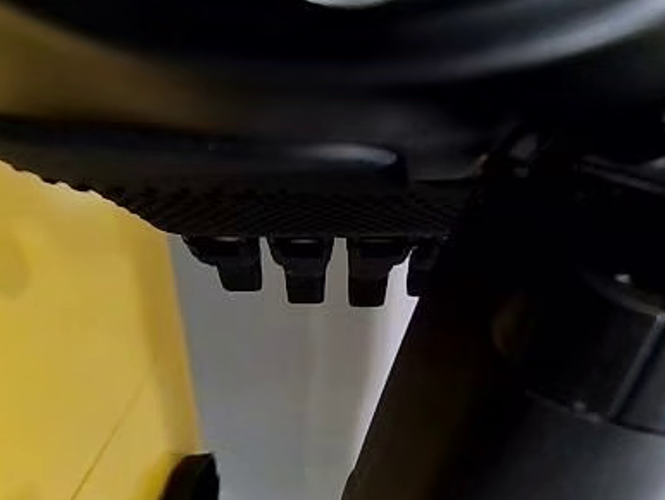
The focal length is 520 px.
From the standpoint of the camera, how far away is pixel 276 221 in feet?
0.309

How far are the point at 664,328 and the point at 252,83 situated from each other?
0.048 metres

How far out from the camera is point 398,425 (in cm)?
7.0

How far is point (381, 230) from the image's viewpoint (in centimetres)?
9.4

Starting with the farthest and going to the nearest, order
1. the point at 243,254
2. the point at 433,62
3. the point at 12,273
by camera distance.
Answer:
1. the point at 12,273
2. the point at 243,254
3. the point at 433,62

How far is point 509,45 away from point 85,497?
41.4 cm

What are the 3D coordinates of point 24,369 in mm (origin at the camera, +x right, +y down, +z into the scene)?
(-177, 69, 297)

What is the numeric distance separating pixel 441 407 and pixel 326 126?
3.6cm

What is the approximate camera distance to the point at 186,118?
2.41 inches

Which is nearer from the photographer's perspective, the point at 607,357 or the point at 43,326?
the point at 607,357

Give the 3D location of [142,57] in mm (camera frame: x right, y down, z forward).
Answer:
(-19, -18, 55)

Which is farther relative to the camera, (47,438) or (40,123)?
(47,438)

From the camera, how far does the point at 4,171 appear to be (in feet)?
0.933

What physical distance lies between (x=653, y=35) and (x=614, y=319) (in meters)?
0.026

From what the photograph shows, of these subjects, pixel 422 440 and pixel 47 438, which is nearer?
pixel 422 440

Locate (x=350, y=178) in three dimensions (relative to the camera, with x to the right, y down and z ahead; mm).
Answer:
(2, -9, 67)

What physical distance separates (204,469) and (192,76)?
0.568m

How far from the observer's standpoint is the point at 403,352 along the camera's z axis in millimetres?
73

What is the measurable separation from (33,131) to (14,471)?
0.979 feet

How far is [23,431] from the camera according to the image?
0.971 feet

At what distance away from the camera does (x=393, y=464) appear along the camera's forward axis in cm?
7.0

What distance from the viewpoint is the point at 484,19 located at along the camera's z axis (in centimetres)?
5.0

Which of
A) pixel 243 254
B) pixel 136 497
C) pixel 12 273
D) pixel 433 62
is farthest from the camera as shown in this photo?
pixel 136 497
